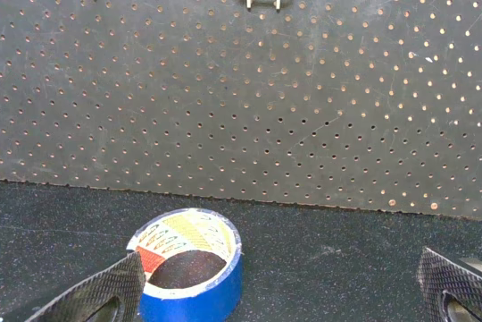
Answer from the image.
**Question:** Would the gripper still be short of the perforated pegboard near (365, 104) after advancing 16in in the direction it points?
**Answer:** No.

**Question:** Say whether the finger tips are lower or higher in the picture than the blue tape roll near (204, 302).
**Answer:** Higher.

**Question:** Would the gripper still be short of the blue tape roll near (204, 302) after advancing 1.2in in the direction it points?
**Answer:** Yes.

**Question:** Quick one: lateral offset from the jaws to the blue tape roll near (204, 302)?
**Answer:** Left by 2.2in.

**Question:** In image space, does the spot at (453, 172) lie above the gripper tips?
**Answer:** Yes.

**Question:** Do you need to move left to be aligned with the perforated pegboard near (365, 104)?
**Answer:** No.

